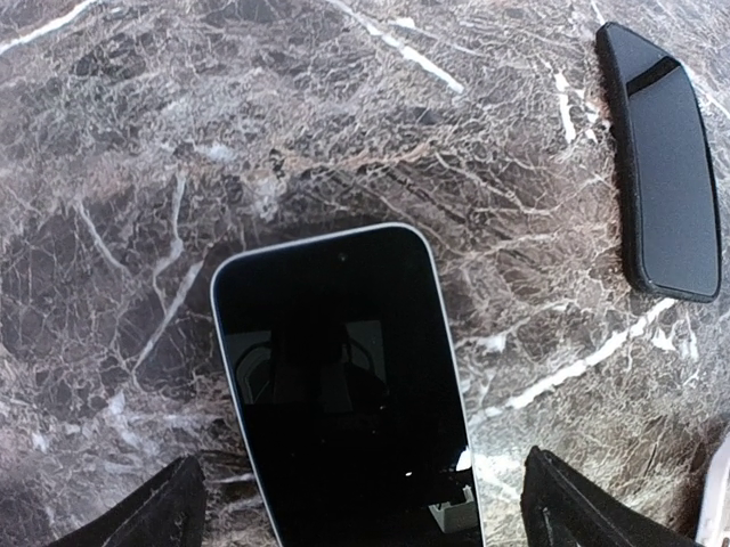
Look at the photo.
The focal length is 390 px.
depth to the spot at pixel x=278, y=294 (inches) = 4.7
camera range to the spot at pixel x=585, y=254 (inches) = 5.6
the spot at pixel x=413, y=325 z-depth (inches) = 4.8
